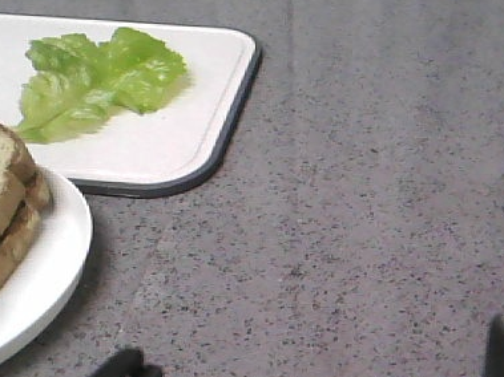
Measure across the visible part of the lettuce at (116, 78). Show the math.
Physical size ≈ 12.2 cm
Opposite edges: (21, 94), (186, 67)
Apparent size = √((186 − 21)² + (94 − 67)²) = 167 px
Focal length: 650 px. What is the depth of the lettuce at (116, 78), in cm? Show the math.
Depth = focal length × physical size / apparent size = 650 × 12.2 / 167 = 47.5 cm
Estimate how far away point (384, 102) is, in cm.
51.6
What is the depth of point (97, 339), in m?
0.331
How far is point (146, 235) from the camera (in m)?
0.392
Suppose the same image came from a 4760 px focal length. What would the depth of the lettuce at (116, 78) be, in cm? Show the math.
Depth = focal length × physical size / apparent size = 4760 × 12.2 / 167 = 347.7 cm
